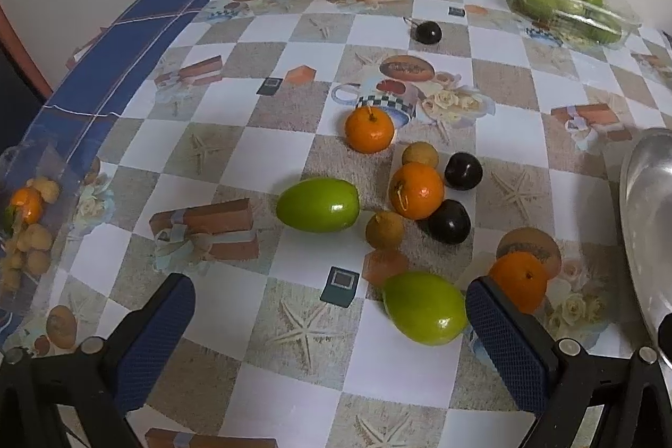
Would a person facing the camera see the green fruit seen at <317, 205> to the left of the dark fruit seen at <465, 171>?
No
Which direction, left or right in the image, do you nudge the dark fruit seen at <465, 171> to move it farther from the green fruit seen at <317, 205>?
Right
